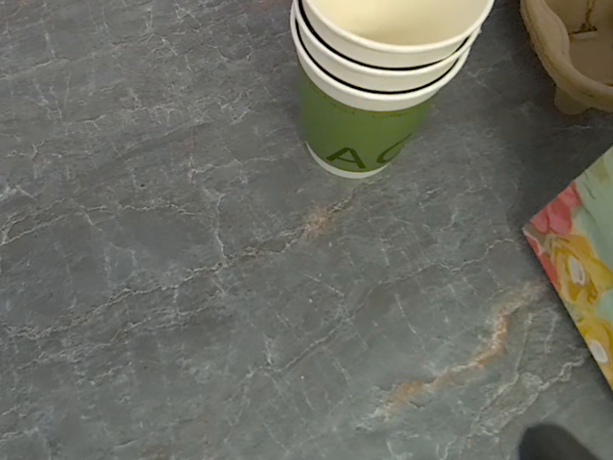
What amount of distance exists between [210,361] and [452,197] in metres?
0.17

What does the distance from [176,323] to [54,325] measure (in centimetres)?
7.2

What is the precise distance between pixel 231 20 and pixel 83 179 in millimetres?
155

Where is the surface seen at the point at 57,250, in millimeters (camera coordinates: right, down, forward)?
(-155, 12, 361)

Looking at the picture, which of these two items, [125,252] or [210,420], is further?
[125,252]

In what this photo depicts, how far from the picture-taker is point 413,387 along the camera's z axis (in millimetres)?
353

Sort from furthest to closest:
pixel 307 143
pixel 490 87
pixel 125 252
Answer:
pixel 490 87, pixel 307 143, pixel 125 252

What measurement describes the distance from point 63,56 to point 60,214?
119 mm

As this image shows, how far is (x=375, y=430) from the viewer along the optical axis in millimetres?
344

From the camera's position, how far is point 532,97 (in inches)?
16.58

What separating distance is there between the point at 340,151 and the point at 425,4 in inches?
3.55

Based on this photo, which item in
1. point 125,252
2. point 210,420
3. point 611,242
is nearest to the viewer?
point 611,242

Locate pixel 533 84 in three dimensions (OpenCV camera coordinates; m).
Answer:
(0.149, -0.095, 0.425)

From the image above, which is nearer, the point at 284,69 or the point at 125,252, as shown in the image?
the point at 125,252

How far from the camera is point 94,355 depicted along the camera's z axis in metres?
0.34

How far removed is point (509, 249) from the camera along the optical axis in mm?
383

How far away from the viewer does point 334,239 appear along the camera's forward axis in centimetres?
37.7

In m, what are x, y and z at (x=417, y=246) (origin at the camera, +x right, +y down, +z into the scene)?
(0.063, 0.006, 0.380)

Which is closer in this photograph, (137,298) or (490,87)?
(137,298)

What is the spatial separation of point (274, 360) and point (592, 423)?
0.538 ft

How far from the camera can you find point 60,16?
0.42 metres

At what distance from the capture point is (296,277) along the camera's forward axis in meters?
0.37

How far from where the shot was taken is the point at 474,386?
0.36 meters
